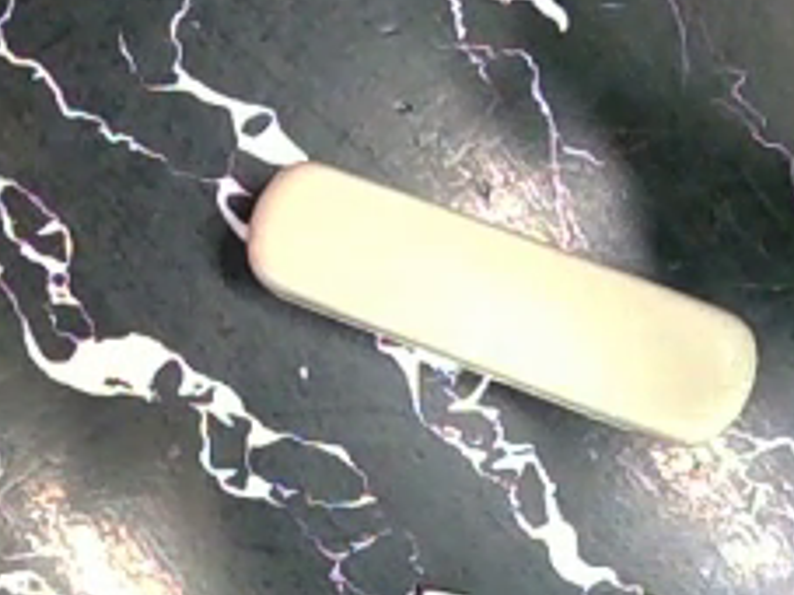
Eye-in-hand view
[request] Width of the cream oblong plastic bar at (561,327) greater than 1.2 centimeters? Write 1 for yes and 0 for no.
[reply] 1
